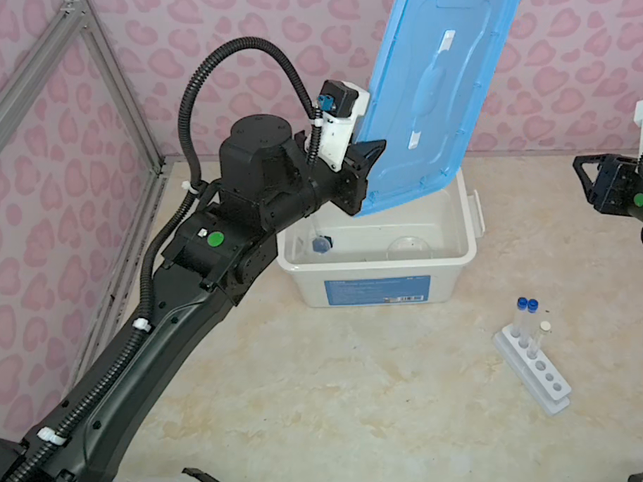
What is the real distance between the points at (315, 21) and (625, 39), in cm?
61.2
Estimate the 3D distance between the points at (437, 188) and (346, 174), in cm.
26.7
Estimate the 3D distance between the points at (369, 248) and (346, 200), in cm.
46.7
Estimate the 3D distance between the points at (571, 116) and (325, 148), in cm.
79.1
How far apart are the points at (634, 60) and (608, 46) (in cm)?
7.2
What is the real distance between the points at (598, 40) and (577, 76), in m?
0.089
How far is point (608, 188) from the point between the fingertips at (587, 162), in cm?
11.0
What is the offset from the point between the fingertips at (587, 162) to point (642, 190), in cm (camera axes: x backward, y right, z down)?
11.4, 1.7, 4.0
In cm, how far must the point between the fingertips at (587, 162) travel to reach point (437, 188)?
21.8
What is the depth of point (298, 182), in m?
0.554
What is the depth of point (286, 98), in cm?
114.3
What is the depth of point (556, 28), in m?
1.024
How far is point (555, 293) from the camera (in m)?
1.002
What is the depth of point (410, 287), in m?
0.905
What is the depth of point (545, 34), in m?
1.027
